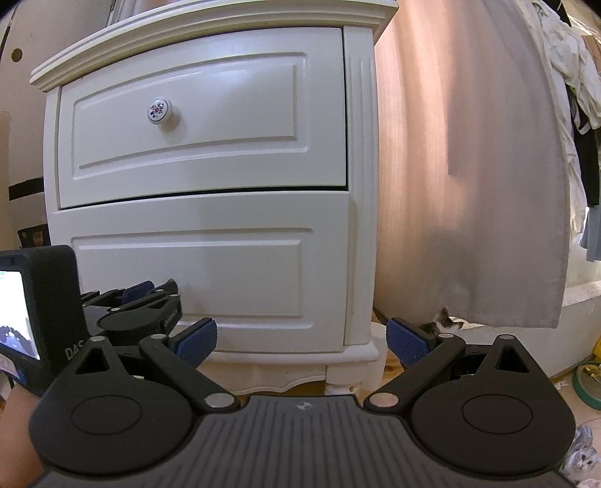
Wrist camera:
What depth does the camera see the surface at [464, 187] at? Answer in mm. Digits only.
720
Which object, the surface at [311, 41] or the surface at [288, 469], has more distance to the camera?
surface at [311, 41]
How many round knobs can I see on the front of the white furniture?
One knob
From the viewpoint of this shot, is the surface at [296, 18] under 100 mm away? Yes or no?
no
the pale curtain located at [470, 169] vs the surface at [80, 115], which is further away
pale curtain located at [470, 169]
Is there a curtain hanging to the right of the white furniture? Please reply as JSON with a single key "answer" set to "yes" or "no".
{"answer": "yes"}
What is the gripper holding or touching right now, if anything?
Nothing
